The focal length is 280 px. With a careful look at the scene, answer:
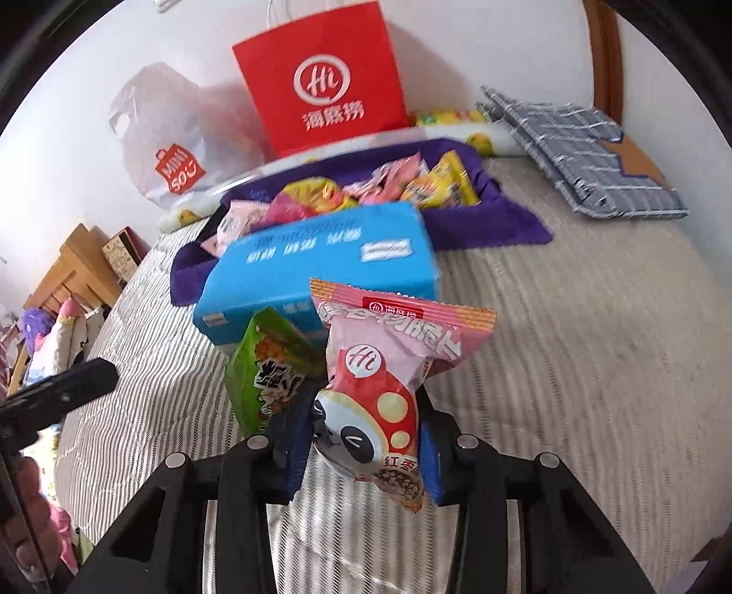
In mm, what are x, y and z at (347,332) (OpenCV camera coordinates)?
(-5, 5, 98)

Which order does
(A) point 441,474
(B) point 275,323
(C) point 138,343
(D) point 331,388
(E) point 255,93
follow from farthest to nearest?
(E) point 255,93, (C) point 138,343, (B) point 275,323, (D) point 331,388, (A) point 441,474

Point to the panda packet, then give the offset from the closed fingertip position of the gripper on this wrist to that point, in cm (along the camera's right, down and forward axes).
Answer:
(379, 393), offset (0.5, -1.2, -4.2)

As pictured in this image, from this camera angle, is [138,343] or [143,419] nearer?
[143,419]

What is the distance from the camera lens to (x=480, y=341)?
3.97 inches

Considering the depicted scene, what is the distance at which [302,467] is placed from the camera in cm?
8.1

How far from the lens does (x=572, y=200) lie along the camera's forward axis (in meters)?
0.23

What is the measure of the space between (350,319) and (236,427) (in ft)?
0.42

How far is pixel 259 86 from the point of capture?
30.1 cm

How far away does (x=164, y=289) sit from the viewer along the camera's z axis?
0.31 meters

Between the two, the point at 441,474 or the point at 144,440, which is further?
the point at 144,440

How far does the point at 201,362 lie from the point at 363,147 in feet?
1.11

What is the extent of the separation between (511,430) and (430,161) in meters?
0.33

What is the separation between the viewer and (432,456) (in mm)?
76

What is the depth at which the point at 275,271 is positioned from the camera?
6.44 inches

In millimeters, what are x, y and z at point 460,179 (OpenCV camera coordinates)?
(88, -123, 219)

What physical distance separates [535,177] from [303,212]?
30.2 centimetres

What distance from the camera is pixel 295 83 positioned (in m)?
0.30
